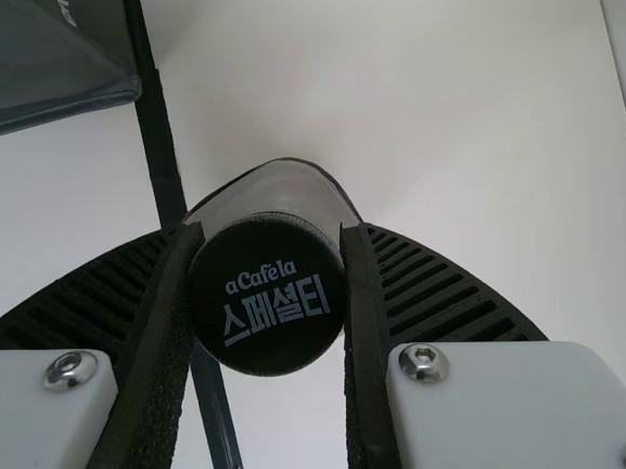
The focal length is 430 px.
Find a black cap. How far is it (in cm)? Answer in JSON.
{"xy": [265, 284], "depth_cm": 9.8}
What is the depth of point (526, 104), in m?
0.282
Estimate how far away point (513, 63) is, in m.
0.283
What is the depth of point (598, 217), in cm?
28.1
